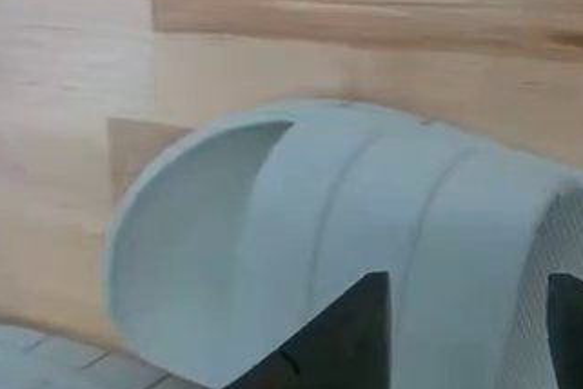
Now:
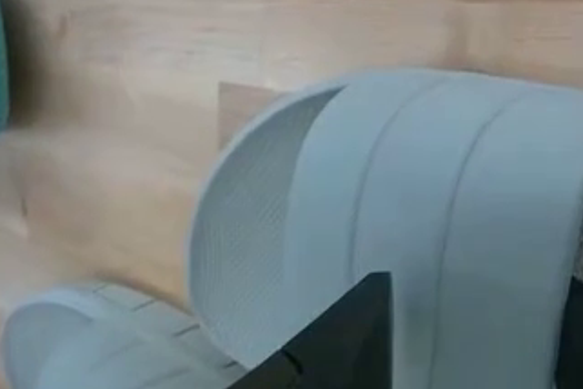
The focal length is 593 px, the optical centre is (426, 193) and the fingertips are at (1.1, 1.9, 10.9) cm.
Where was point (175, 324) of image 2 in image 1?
[79, 358]
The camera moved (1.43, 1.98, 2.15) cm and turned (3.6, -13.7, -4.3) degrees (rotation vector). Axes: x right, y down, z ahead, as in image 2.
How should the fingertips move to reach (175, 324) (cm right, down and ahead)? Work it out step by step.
Same point in image 1: (79, 358)
Lens distortion: small
Corrected for the turn = (79, 358) rotated by (-3.6, 13.7, 4.3) degrees = (233, 360)
Parallax in x = 233 - 175 = 58 px
Pixels from centre = 233 - 426 = -193 px
Depth = (focal length * move right - pixels from centre * move ahead) / parallax = (593 * 1.43 - (-193) * 2.15) / 58 = (847.99 - (-414.95)) / 58 = 1262.94 / 58 = 21.8 cm
Right of the camera = (x - centre x) * depth / focal length = (175 - 426) * 21.8 / 593 = -9.2 cm
Down from the camera = (y - centre y) * depth / focal length = (324 - 193) * 21.8 / 593 = 4.8 cm
From the fingertips = (right, down, depth) - fingertips = (-9.2, 4.8, 21.8) - (1.1, 1.9, 10.9) = (-10.3, 2.9, 10.9) cm
If I closed now, would that point be between the fingertips? no
